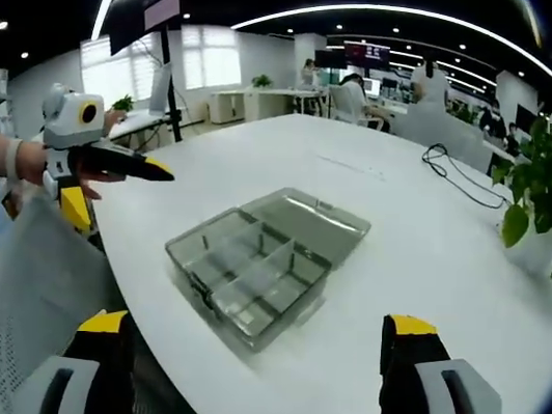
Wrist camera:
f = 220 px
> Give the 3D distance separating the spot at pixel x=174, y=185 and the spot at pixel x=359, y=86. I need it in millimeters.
2066 millimetres
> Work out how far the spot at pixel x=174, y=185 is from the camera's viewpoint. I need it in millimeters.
471 millimetres
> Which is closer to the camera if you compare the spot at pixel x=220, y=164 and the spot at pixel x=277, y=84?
the spot at pixel x=220, y=164
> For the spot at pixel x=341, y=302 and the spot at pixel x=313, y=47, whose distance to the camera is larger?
the spot at pixel x=313, y=47
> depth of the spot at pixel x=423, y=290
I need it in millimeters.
230 millimetres
